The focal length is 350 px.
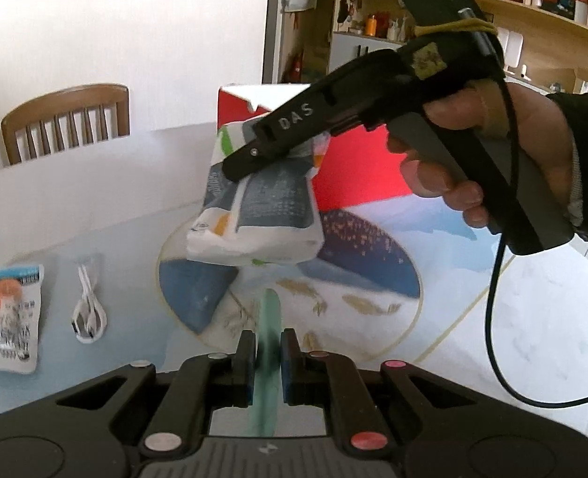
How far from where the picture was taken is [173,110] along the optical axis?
1.25m

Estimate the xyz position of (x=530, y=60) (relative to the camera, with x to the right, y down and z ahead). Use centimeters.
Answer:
(155.0, -116.1, 167.1)

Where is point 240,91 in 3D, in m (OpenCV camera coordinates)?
(-0.077, -0.222, 0.490)

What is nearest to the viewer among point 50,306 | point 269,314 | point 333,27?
point 269,314

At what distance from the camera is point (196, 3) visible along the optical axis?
1073 millimetres

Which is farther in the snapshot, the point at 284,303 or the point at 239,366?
the point at 284,303

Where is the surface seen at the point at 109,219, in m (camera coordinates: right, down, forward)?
(-0.208, -0.024, 0.358)

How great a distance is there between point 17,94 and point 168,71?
570 mm

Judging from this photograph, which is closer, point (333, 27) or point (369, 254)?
point (369, 254)

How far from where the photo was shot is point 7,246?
29.2 cm

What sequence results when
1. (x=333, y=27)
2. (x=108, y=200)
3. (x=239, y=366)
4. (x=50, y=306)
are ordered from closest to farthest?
(x=239, y=366)
(x=50, y=306)
(x=108, y=200)
(x=333, y=27)

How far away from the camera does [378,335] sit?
0.27 m

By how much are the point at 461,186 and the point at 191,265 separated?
0.783ft

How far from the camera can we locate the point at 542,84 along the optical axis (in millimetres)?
1667

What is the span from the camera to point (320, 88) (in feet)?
0.43

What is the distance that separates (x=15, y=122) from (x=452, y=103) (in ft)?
3.78

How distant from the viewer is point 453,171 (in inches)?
6.05

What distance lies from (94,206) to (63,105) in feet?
2.72

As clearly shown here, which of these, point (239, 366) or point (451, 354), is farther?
point (451, 354)

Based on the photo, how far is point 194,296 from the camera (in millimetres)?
278

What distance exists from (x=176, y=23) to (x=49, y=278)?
1182mm

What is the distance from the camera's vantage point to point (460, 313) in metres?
0.30

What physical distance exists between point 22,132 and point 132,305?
102.1 centimetres
